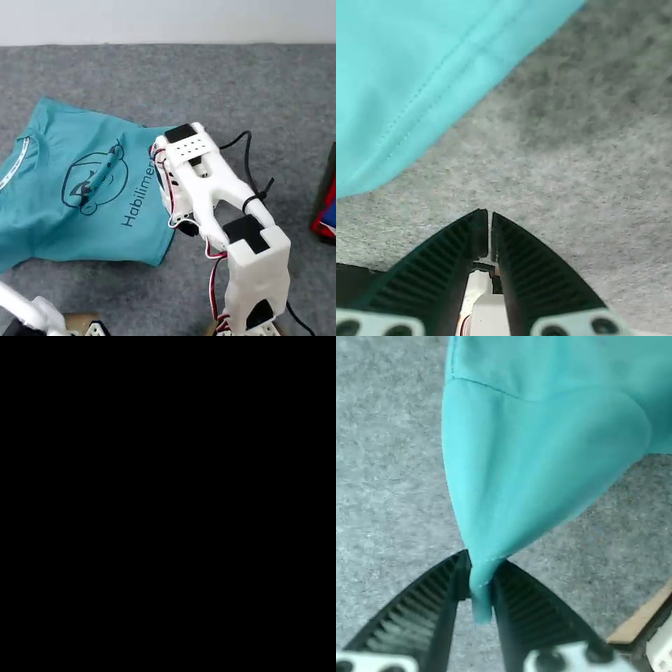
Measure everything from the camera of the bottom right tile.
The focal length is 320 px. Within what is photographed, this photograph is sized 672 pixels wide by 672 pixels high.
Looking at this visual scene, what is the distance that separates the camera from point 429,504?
0.701 feet

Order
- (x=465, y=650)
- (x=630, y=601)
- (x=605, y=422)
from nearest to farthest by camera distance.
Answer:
(x=605, y=422)
(x=630, y=601)
(x=465, y=650)

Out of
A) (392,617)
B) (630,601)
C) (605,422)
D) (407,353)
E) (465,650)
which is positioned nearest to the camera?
(392,617)

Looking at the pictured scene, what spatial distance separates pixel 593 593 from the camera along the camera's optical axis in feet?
0.707

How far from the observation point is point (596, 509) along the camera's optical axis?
0.198 metres

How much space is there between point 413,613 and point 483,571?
3.4cm

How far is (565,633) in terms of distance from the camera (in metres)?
0.086

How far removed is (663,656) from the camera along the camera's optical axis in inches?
8.18

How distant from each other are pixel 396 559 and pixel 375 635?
155mm

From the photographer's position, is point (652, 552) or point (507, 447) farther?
point (652, 552)

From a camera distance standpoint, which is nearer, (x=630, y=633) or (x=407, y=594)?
(x=407, y=594)

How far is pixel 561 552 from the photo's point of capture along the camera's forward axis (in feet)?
0.689

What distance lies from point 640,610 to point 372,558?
0.194m

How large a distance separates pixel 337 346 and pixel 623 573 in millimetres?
229

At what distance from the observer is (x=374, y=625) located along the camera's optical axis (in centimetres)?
8.6

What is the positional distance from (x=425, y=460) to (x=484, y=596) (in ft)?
0.370

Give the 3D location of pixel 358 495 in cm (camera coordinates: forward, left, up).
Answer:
(22.0, 10.2, 0.6)

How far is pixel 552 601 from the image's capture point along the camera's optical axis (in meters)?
0.100

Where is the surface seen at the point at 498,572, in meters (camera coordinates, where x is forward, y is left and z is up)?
(0.122, 0.002, -0.026)

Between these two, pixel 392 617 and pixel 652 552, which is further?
pixel 652 552

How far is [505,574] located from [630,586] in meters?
0.122

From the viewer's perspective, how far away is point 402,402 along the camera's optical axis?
0.197m

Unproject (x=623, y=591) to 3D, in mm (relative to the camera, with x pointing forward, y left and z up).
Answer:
(209, -78, -57)
